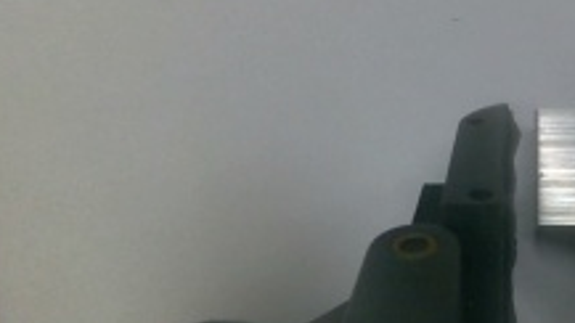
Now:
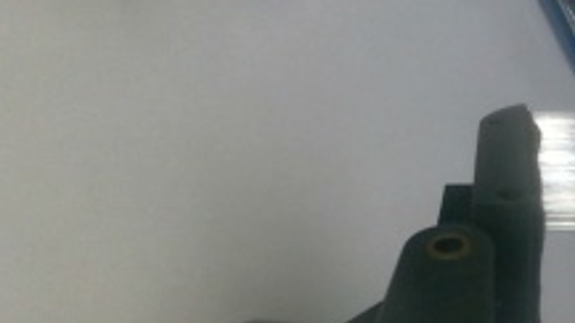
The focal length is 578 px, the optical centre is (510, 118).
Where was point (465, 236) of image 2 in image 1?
on the gripper
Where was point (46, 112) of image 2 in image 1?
out of view
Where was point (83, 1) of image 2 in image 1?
out of view
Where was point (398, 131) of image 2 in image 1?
out of view
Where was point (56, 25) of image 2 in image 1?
out of view
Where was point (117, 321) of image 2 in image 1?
out of view
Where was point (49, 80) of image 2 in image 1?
out of view
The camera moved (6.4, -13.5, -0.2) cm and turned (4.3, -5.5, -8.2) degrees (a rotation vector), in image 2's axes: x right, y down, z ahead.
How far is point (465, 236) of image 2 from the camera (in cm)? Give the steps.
Same point in image 1: it moves with the camera, so can't triangulate
Depth ≈ 7.3 cm
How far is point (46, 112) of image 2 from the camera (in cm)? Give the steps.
Same point in image 1: out of view, so can't triangulate
Depth ≈ 22.3 cm
